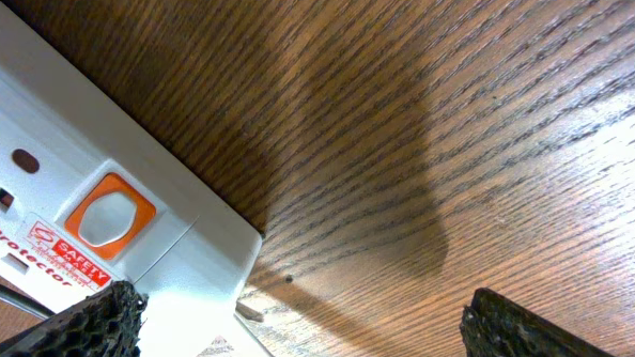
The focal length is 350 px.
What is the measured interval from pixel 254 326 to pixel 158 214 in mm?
71

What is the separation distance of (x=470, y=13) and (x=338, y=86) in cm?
3.2

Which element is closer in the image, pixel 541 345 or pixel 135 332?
pixel 541 345

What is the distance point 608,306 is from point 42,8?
177 millimetres

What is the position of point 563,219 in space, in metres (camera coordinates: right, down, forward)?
(0.064, 0.011, 0.092)

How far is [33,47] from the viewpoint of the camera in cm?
8.3

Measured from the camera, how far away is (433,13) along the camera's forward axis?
0.242 feet

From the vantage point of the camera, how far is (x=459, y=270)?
10.6 centimetres

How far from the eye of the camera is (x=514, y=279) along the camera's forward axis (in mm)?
104

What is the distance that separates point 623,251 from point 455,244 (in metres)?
0.042

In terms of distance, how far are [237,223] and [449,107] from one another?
66mm

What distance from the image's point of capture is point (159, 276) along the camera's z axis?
92 millimetres

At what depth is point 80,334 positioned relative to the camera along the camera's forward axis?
70mm

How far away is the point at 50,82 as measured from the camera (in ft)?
0.265

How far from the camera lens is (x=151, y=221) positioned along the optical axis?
3.45 inches

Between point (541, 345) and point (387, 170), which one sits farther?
point (387, 170)

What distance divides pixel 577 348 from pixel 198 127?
9.7 centimetres

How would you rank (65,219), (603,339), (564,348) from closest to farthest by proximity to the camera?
(564,348)
(65,219)
(603,339)

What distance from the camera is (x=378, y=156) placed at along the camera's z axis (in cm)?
9.2

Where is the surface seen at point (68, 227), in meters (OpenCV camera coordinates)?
(-0.065, 0.013, 0.087)

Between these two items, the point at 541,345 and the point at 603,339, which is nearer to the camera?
the point at 541,345

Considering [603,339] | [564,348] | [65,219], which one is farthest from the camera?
[603,339]

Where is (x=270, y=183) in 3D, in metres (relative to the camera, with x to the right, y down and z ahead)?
(-0.014, 0.001, 0.101)
